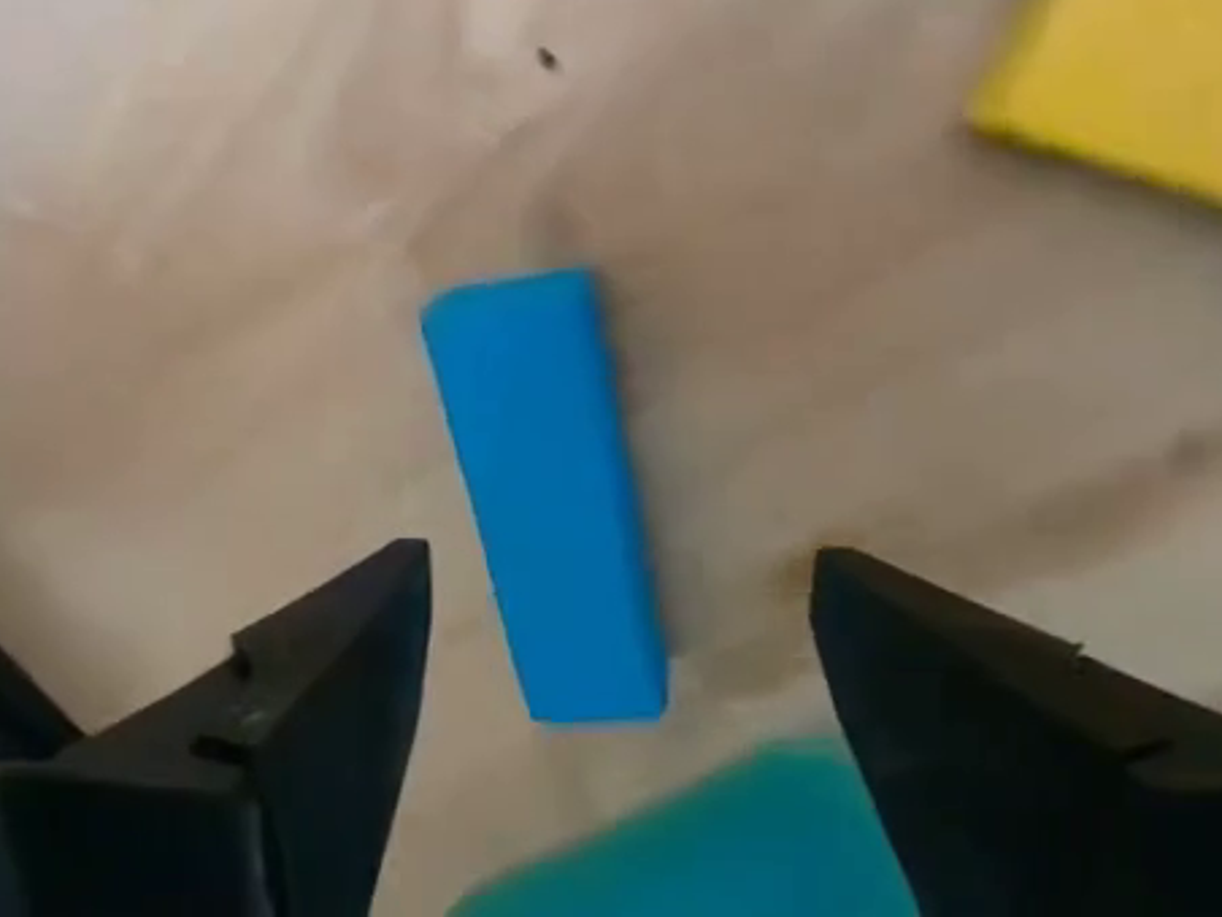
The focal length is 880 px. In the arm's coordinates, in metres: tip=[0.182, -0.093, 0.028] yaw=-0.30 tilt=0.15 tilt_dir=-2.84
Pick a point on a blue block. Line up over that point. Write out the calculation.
Blue block: pixel (515, 336)
Going straight down, the gripper lands at: (625, 490)
Gap right in the picture ≈ -0.017 m
Gap up in the picture ≈ 0.023 m
Picture right, in the arm's axes = (cos(yaw), sin(yaw)) = (cos(-0.30), sin(-0.30)) = (0.955, -0.296)
Picture up, in the arm's axes = (-sin(yaw), cos(yaw)) = (0.296, 0.955)
Move = gap right × picture right + gap up × picture up = -0.017 × (0.955, -0.296) + 0.023 × (0.296, 0.955) = (-0.009, 0.027) m
Goal = tip + move = (0.182, -0.093) + (-0.009, 0.027) = (0.173, -0.066) m
Length of the move = √((-0.009)² + 0.027²) = 0.028 m
Lined up already (within 0.02 m)? 0.028 ≥ 0.02, so no
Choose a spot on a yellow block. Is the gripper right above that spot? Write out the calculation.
Yellow block: pixel (1199, 66)
Going straight down, the gripper lands at: (625, 490)
Gap right in the picture ≈ 0.064 m
Gap up in the picture ≈ 0.060 m
Picture right, in the arm's axes = (cos(yaw), sin(yaw)) = (cos(-0.30), sin(-0.30)) = (0.955, -0.296)
Picture up, in the arm's axes = (-sin(yaw), cos(yaw)) = (0.296, 0.955)
Move = gap right × picture right + gap up × picture up = 0.064 × (0.955, -0.296) + 0.060 × (0.296, 0.955) = (0.079, 0.038) m
Goal = tip + move = (0.182, -0.093) + (0.079, 0.038) = (0.261, -0.055) m
Length of the move = √(0.079² + 0.038²) = 0.088 m
Lined up (within 0.02 m)? 0.088 ≥ 0.02, so no
